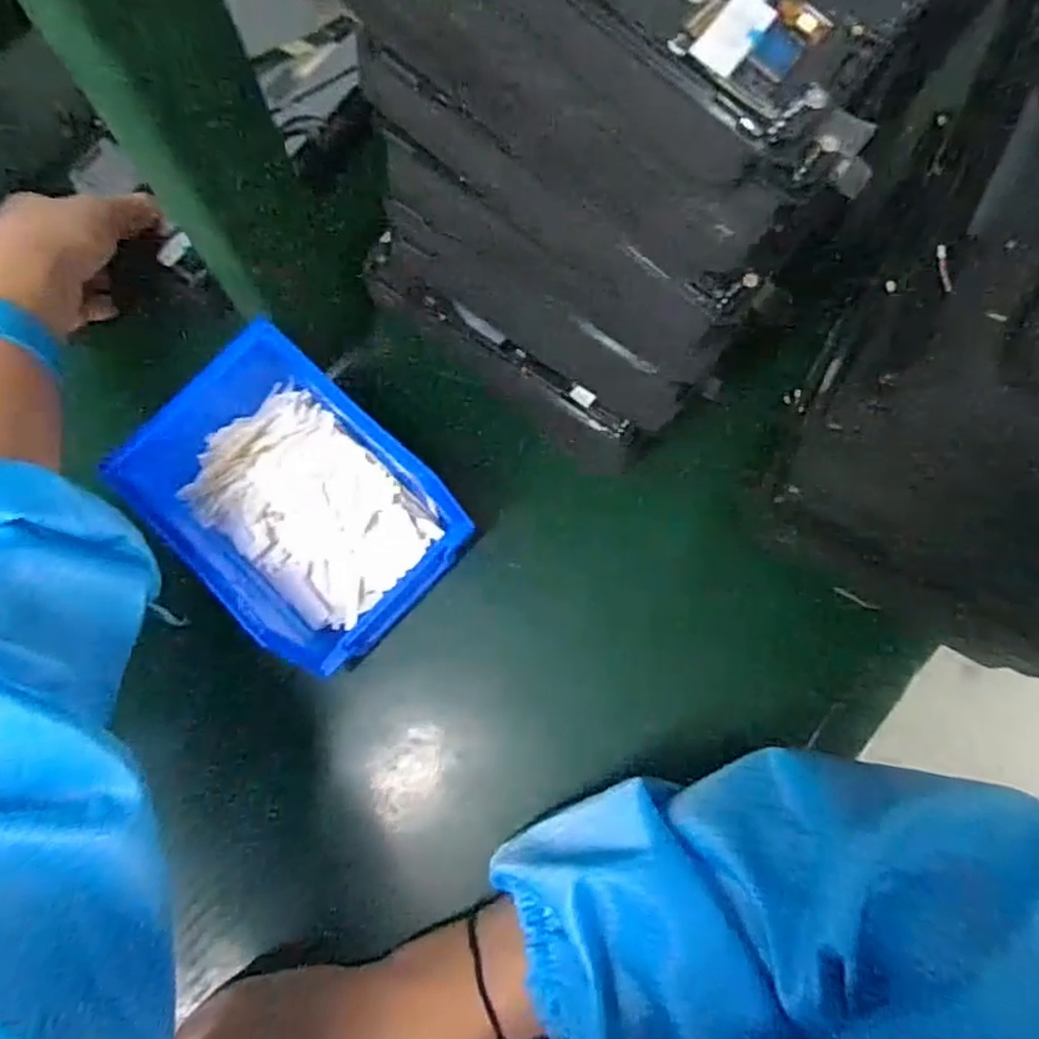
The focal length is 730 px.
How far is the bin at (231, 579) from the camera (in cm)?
36.6
